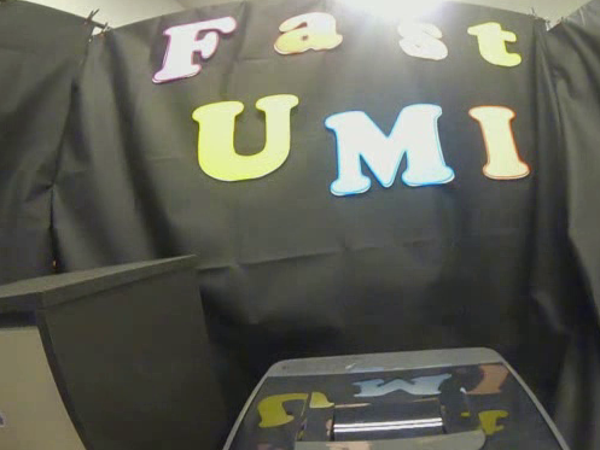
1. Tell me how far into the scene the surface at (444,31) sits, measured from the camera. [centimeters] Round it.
Around 122 centimeters.
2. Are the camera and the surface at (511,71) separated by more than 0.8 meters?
yep
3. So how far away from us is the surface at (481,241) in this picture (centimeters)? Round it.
Roughly 105 centimeters.
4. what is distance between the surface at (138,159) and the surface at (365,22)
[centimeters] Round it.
Around 90 centimeters.
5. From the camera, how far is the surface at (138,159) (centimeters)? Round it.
Estimated at 115 centimeters.
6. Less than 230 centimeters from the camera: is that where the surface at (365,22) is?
yep
